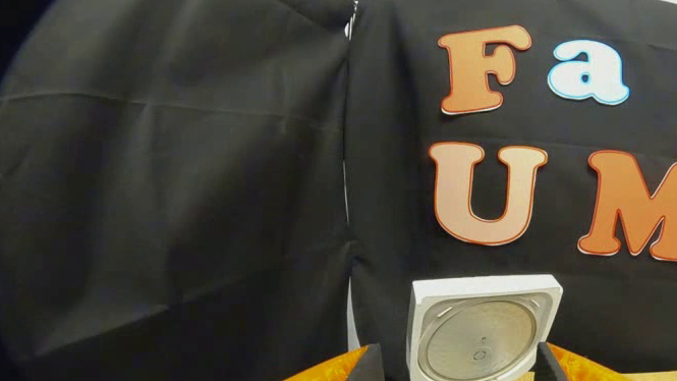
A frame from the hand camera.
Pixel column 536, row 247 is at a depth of 727 millimeters.
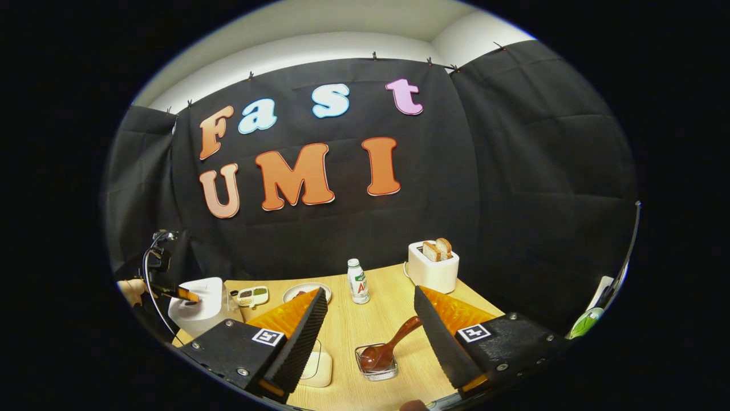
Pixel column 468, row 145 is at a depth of 866 millimeters.
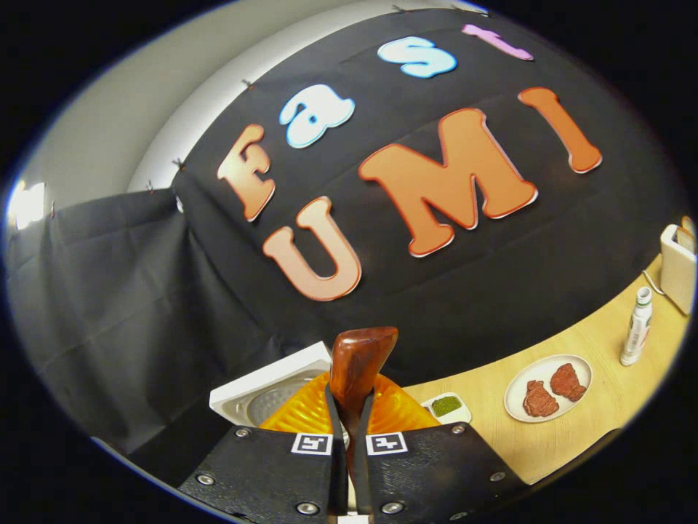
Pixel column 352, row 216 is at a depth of 605 millimeters.
